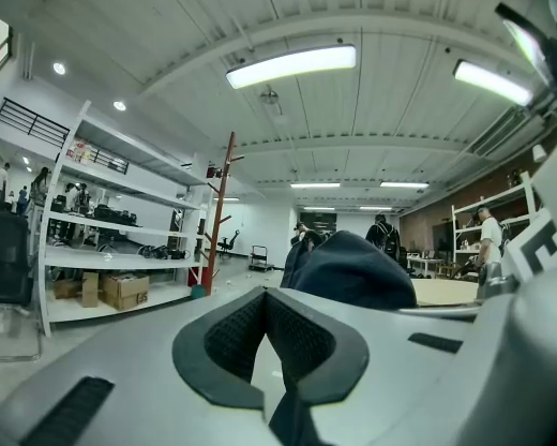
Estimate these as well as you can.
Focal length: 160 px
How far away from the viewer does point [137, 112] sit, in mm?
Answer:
1602
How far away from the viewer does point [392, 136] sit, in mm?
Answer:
2268
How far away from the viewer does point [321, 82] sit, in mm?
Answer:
1482
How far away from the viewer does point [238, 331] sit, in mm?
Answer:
76
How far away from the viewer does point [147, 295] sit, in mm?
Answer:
1403
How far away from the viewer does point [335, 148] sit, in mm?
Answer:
2589
